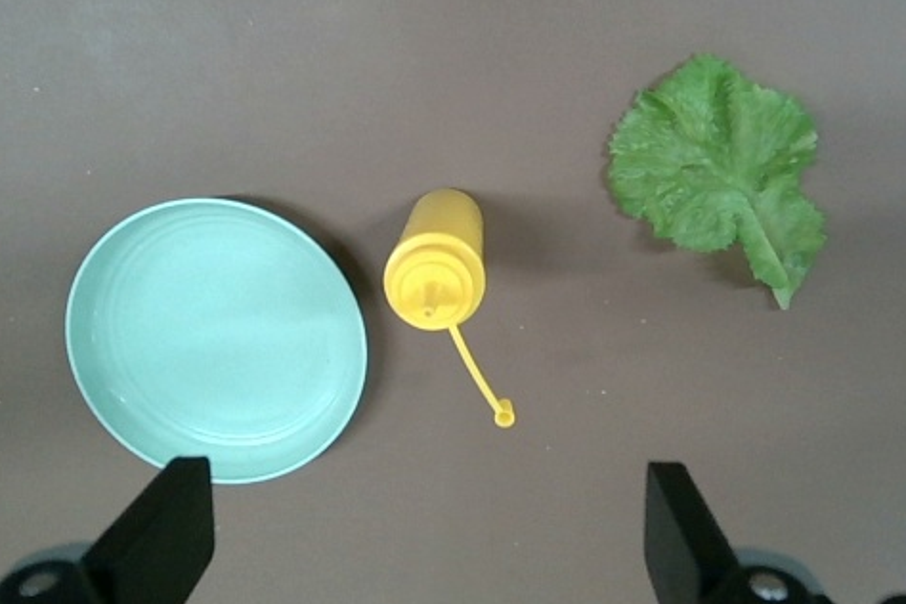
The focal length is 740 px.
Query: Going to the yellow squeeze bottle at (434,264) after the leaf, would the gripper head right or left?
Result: left
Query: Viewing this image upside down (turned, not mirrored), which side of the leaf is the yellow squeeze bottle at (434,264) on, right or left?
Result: right
